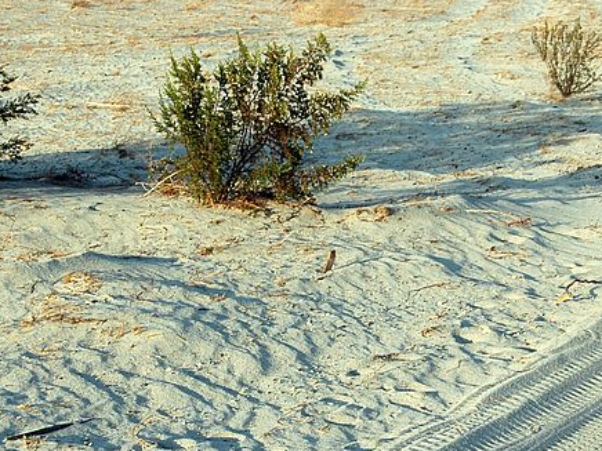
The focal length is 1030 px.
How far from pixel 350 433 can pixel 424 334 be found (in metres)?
1.14

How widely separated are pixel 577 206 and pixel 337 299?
8.74 ft

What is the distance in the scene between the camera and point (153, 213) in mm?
7113

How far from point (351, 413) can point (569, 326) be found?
1.51 m

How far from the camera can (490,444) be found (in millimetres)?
4174

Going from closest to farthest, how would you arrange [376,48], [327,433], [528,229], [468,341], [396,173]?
[327,433]
[468,341]
[528,229]
[396,173]
[376,48]

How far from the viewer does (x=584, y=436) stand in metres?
4.24

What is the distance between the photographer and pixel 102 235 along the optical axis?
6.66 m

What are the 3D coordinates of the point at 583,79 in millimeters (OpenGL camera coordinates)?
(3494, 1819, -12464)

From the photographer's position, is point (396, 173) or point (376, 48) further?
point (376, 48)

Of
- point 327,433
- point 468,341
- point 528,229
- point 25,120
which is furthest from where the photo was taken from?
point 25,120

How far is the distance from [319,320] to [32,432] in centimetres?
170

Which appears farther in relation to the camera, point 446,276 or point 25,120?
point 25,120

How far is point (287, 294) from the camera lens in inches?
227

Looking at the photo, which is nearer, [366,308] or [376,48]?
[366,308]

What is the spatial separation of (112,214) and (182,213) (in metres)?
0.47

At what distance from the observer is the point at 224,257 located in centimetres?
633

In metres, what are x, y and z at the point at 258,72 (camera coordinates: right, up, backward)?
(-0.30, 1.11, -7.50)

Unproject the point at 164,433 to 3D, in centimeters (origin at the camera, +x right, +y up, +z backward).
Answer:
(-56, -86, -432)

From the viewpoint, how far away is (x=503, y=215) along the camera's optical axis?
280 inches

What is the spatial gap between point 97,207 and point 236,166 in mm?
981

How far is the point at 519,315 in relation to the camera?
553cm

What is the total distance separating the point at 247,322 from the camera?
5396 mm
